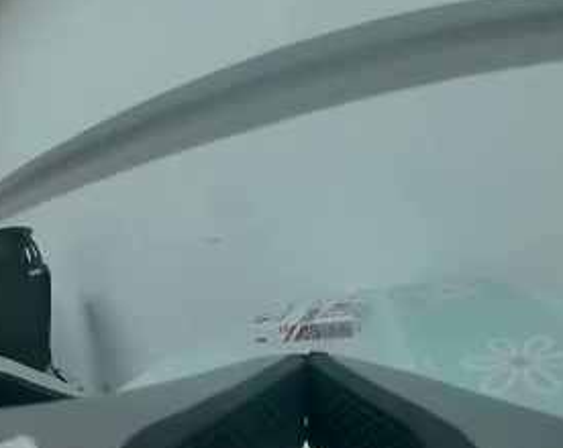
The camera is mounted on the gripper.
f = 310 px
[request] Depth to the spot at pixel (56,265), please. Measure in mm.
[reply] Approx. 1408 mm.
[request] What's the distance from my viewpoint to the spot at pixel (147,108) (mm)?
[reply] Approx. 1013 mm.
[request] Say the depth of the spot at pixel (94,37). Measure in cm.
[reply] Approx. 103.6 cm.
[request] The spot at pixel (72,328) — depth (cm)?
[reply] Approx. 140.9 cm.
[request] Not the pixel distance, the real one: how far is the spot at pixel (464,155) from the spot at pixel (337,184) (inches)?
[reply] Approx. 15.2 in.
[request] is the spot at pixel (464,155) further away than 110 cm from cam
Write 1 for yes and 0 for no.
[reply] 0
